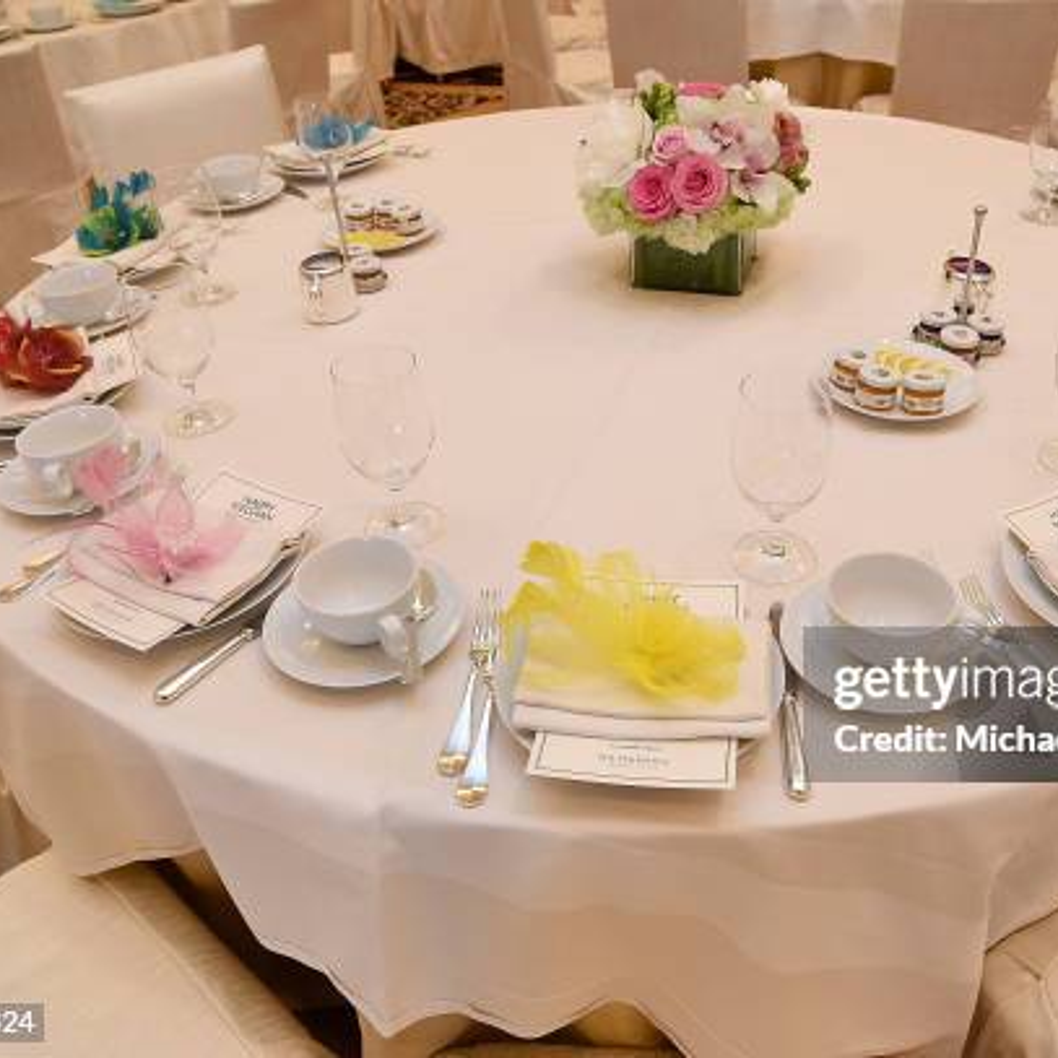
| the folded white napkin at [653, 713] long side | 209 millimetres. |
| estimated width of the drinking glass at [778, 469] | 86 millimetres. |
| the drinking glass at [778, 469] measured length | 201 millimetres. |
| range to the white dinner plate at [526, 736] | 1067 millimetres. |
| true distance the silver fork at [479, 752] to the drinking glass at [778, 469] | 390 millimetres. |
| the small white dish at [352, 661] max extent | 177 millimetres. |
